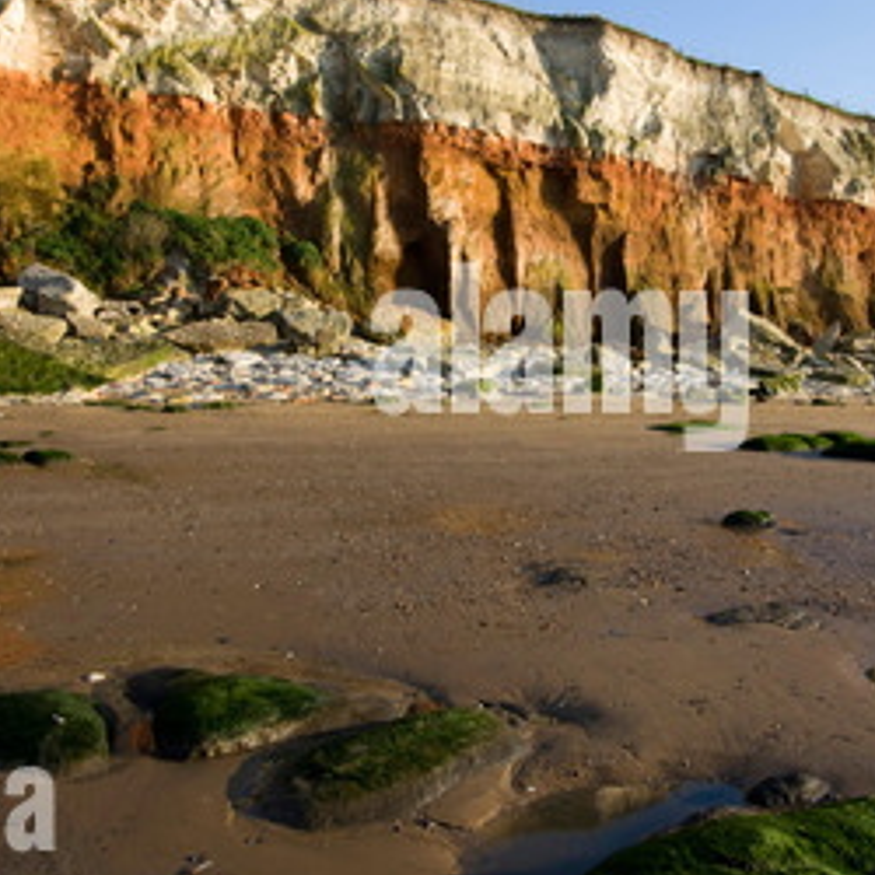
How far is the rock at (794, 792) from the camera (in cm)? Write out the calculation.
Edges: (743, 798), (832, 787)
Actual span ≈ 34.6 cm
Apparent span = sqrt((832 - 743)^2 + (798 - 787)^2) = 90 px
Focal length ≈ 870 px
Depth = focal length * actual span / apparent span = 870 * 34.6 / 90 = 334.5 cm
